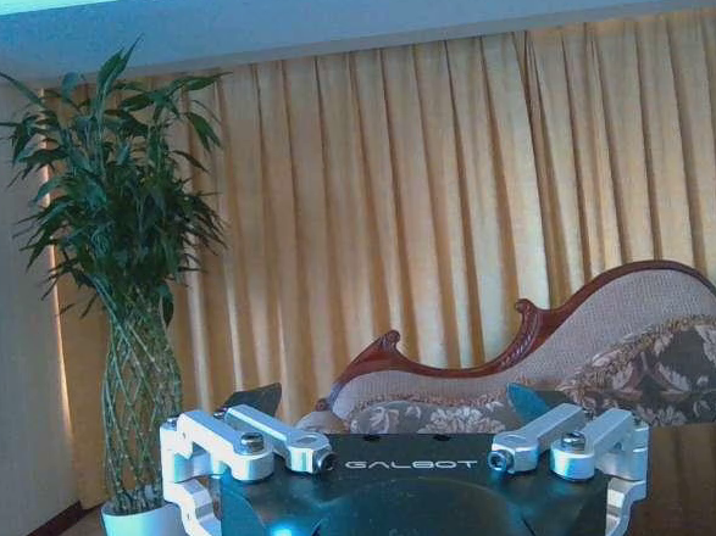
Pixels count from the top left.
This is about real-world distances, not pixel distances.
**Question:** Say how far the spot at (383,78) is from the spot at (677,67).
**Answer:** 5 ft.

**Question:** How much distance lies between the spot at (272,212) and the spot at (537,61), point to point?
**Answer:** 5 ft.

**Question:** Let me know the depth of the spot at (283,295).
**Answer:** 8 ft.

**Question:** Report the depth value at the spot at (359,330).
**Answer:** 8 ft.

